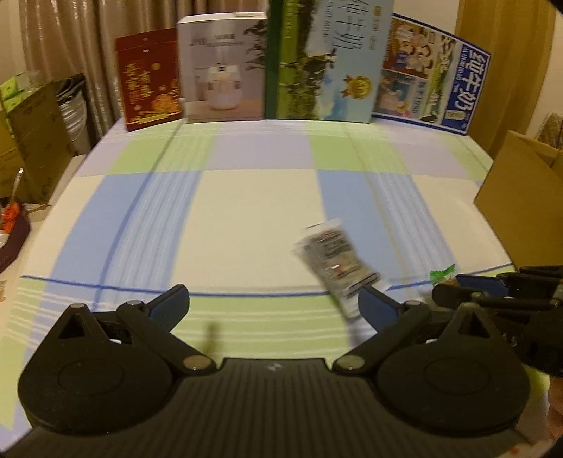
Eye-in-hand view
[INFO] point x=234, y=233 → point x=380, y=234 length (centimetres): 15
[INFO] point x=73, y=159 → point x=275, y=167 length (centimetres): 115
[INFO] point x=384, y=253 → point x=422, y=228 length (centimetres): 7
